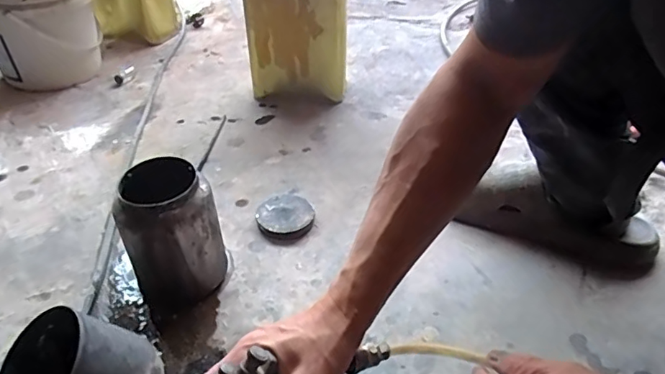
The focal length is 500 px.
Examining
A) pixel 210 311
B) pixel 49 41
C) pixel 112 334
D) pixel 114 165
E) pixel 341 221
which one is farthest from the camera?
pixel 49 41

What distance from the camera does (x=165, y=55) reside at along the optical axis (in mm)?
1079

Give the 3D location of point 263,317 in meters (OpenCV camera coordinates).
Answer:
(-0.076, 0.142, 0.548)

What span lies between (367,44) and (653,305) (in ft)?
1.816

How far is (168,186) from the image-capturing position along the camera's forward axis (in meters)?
0.504

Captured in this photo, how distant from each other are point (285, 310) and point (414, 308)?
0.471 ft

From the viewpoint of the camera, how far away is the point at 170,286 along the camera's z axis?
0.544 meters

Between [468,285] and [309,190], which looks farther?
[309,190]

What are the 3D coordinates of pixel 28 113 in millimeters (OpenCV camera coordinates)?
(-535, -129, 886)

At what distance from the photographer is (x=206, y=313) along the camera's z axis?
1.813ft

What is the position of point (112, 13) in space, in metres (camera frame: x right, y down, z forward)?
(-0.513, -0.406, 1.176)

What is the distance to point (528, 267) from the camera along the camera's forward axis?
603mm

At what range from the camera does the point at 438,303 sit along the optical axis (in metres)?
0.564

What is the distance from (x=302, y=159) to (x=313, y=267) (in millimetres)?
229

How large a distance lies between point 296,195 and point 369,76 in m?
0.279

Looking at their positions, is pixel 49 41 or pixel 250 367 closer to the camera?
pixel 250 367

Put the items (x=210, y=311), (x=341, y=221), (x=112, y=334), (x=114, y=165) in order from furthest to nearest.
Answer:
(x=114, y=165), (x=341, y=221), (x=210, y=311), (x=112, y=334)

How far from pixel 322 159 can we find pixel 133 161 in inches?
11.52

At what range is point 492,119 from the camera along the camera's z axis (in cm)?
41.5

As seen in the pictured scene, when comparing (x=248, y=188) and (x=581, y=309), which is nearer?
(x=581, y=309)

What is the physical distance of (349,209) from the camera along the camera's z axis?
0.689m

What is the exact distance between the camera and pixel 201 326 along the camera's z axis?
0.540 m

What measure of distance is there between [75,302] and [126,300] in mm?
55
